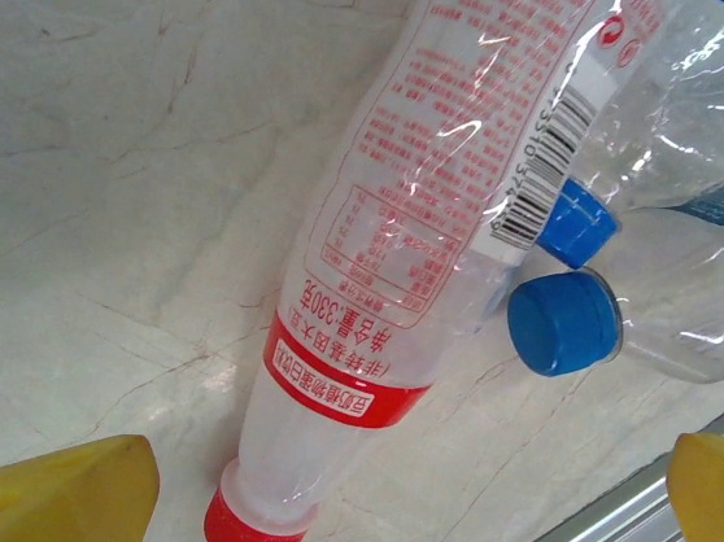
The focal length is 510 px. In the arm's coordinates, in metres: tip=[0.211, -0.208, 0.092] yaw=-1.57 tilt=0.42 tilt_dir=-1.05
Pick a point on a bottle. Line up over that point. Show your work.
Bottle: at (710, 288)
Going straight down, the gripper lands at: (366, 393)
Gap right in the picture: about 0.104 m
Gap up in the picture: about 0.014 m
Picture right, in the arm's axes = (cos(yaw), sin(yaw)) = (cos(-1.57), sin(-1.57)) = (0.001, -1.000)
Picture up, in the arm's axes = (-sin(yaw), cos(yaw)) = (1.000, 0.001)
Move = gap right * picture right + gap up * picture up = 0.104 * (0.001, -1.000) + 0.014 * (1.000, 0.001) = (0.014, -0.104) m
New position = tip + move = (0.211, -0.208) + (0.014, -0.104) = (0.225, -0.312) m
Length of the move = sqrt(0.014^2 + (-0.104)^2) = 0.105 m
Lined up before the move (within 0.02 m)? 0.105 >= 0.02, so no
